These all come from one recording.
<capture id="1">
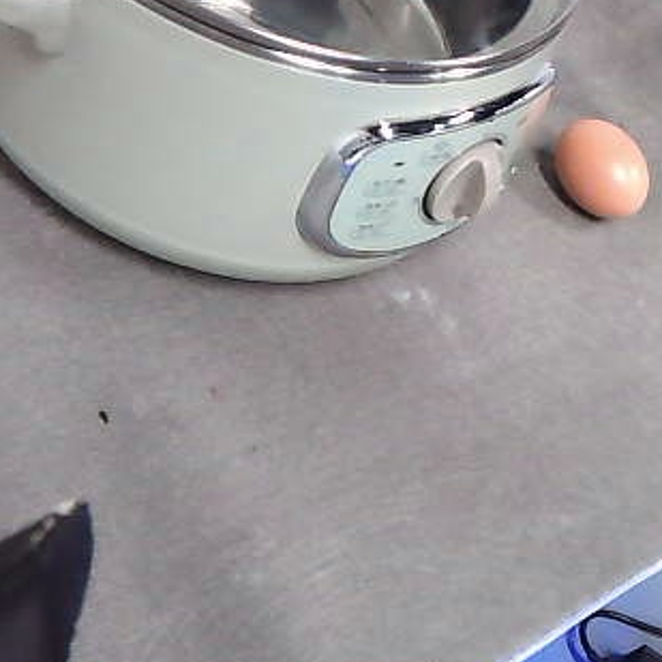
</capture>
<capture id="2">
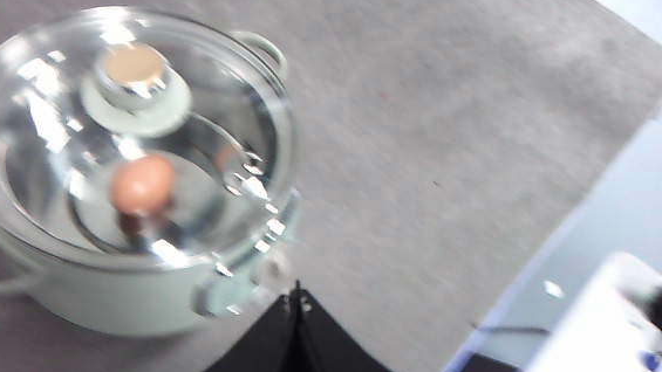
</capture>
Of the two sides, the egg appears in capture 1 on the right.
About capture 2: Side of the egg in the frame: left.
